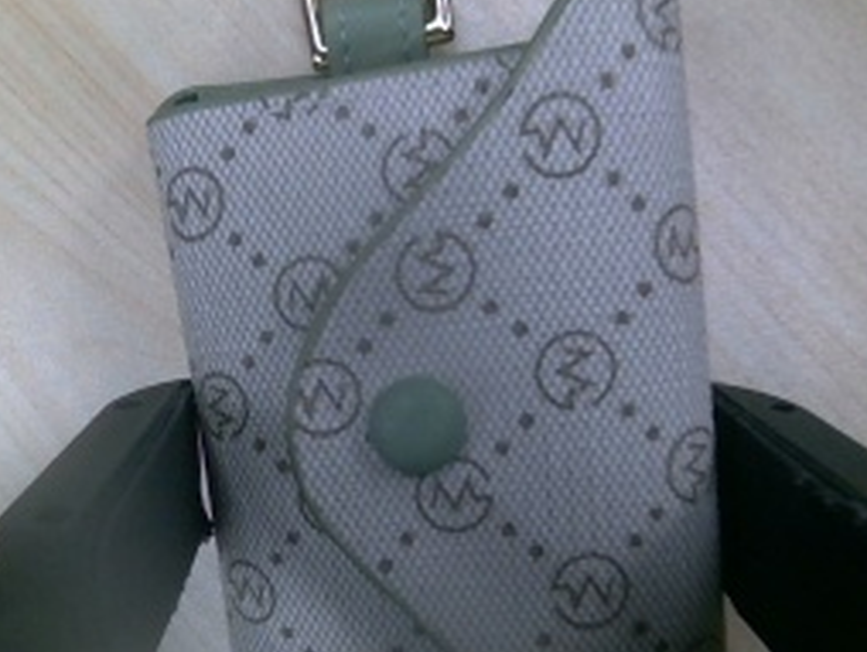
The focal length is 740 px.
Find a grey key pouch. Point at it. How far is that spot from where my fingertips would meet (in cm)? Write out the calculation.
Where the fingertips would meet: at (436, 425), depth ~ 11.2 cm
Grey key pouch: at (459, 435), depth ~ 8.0 cm
Forward = object depth - fingertip depth = 8.0 - 11.2 = -3.2 cm
Right of the fingertips ~ 0.0 cm
Down from the fingertips ~ -0.1 cm
Distance = sqrt(forward**2 + right**2 + down**2) = sqrt((-3.2)**2 + 0.0**2 + (-0.1)**2) = 3.2 cm
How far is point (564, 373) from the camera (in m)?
0.079
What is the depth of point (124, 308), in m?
0.113
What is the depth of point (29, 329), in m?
0.116
